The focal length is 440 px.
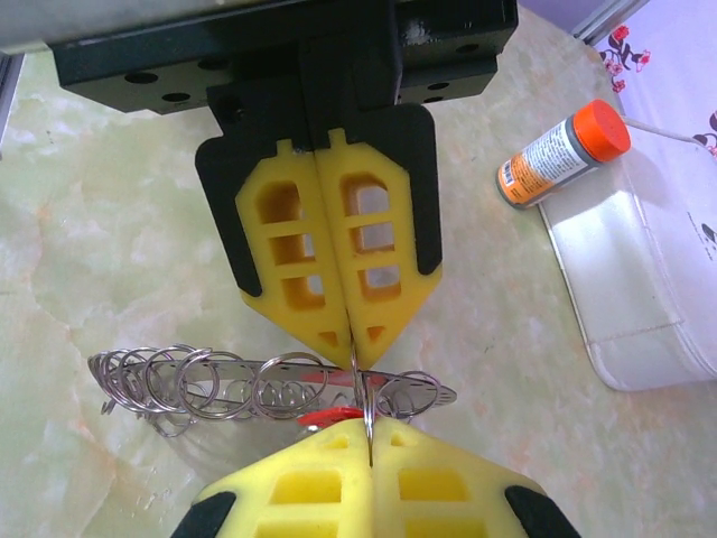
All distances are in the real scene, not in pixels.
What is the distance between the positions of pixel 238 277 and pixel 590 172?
370 mm

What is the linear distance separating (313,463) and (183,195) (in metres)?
0.235

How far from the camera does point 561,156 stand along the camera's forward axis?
37.6cm

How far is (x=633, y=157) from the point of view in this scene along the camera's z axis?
0.401 meters

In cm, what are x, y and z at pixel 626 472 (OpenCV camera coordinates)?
(23.7, 18.1, 38.5)

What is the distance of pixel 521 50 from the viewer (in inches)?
22.40

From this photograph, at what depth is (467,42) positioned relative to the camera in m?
0.108

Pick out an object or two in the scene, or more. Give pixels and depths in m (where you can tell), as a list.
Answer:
- keyring (224, 387)
- red tag (325, 417)
- orange-capped bottle (560, 151): 0.376 m

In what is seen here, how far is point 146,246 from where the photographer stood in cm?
24.8

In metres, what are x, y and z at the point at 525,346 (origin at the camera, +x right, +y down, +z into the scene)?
(0.142, 0.067, 0.376)

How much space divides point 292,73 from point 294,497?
8.4cm

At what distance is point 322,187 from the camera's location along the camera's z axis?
9.6 cm

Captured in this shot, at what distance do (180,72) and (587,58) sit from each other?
29.80 inches

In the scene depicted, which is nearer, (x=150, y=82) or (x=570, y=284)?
(x=150, y=82)

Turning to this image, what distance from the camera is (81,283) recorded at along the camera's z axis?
0.740 feet

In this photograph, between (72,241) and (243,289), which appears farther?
(72,241)

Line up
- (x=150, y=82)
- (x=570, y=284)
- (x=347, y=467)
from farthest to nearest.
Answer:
(x=570, y=284) → (x=150, y=82) → (x=347, y=467)

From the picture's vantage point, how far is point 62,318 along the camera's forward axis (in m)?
0.216
